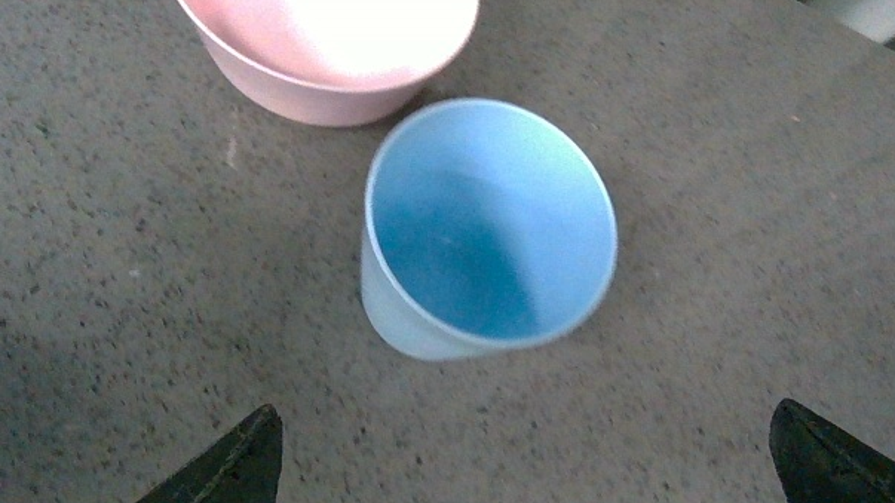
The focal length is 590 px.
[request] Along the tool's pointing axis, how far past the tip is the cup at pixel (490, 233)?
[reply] 0.13 m
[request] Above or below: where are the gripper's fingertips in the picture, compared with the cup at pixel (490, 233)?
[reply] below
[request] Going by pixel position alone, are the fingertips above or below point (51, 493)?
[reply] above
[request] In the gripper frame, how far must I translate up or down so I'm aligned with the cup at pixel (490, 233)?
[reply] down 0.03 m
